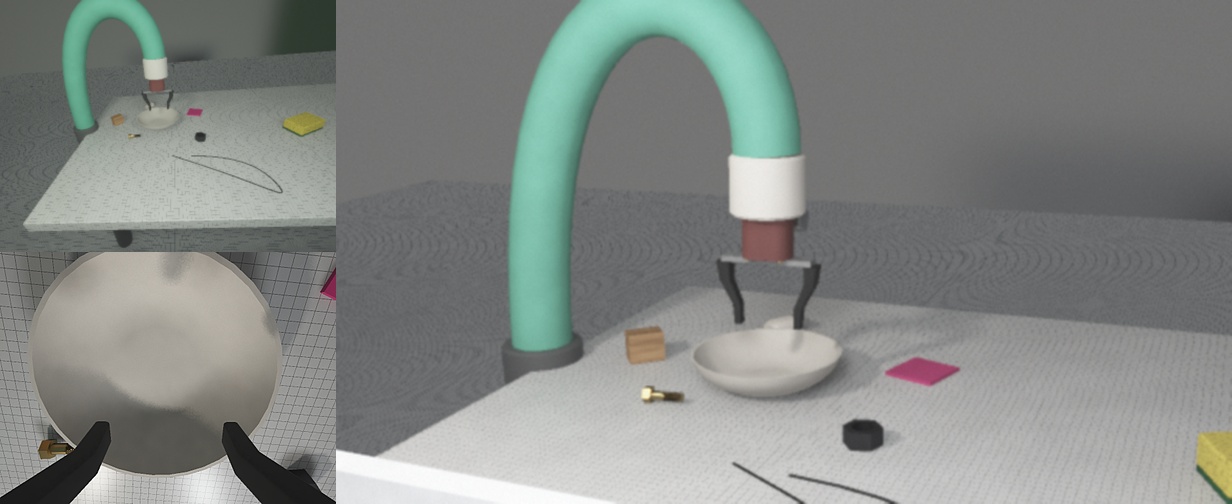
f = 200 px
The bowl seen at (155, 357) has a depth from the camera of 152 mm.
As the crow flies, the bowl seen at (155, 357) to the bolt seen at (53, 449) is 121 mm.
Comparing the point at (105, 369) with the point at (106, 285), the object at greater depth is the point at (105, 369).
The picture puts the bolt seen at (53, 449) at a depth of 175 mm.
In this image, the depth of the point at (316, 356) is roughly 154 mm.
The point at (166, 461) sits 159 mm from the camera.
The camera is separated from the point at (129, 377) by 158 mm.
